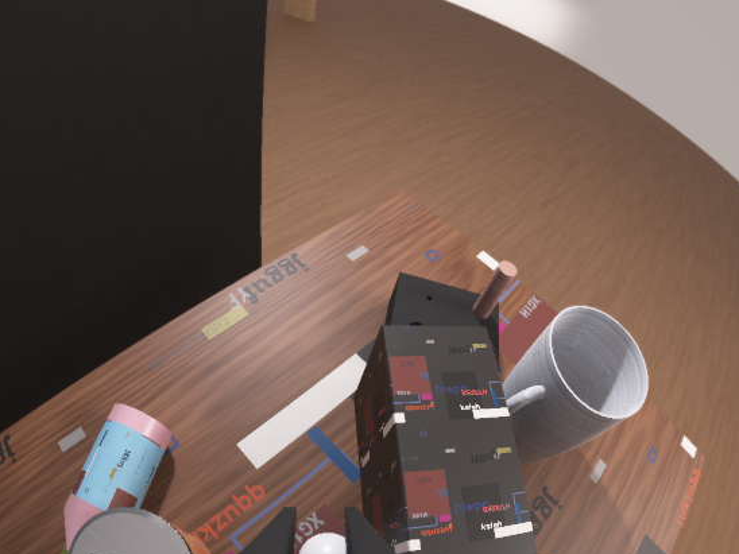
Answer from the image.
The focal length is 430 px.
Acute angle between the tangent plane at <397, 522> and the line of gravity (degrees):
0
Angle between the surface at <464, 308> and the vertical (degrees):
90
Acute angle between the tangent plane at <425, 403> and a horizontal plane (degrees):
0
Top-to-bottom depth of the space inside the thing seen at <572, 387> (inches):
5.0
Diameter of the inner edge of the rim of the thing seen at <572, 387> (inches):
3.6
